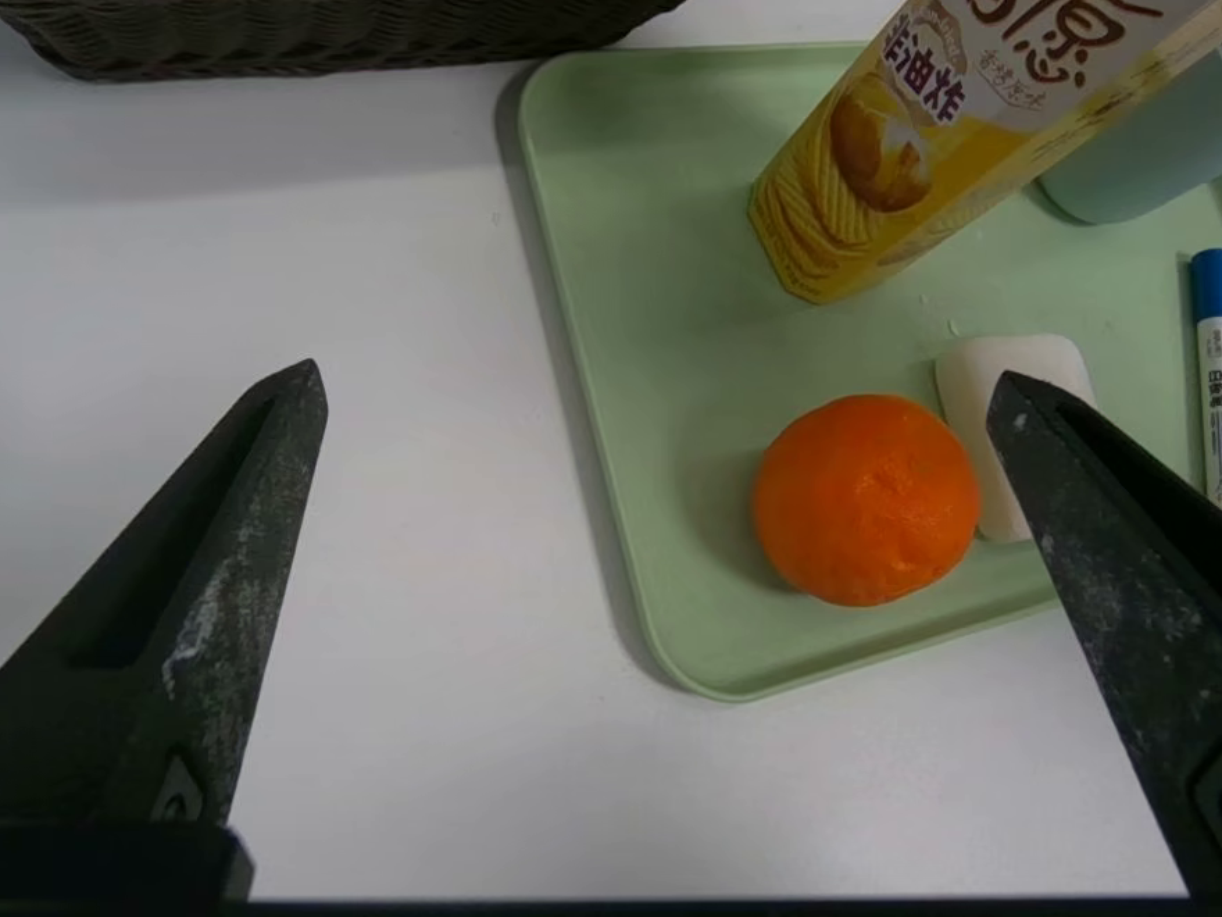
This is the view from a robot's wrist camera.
- Horizontally in the photo, is the path from the tray @ <713, 356> to the white soap bar to the right or to the left?
a) left b) right
- b)
- To sit in the horizontal centre of the image, should the orange @ <867, 495> move right or left?
a) right b) left
- b)
- Is the measured width of the orange @ <867, 495> below 10 cm?
a) No b) Yes
- b)
- In the photo, compared with the orange @ <867, 495>, is the tray @ <713, 356> down or up?
a) down b) up
- b)
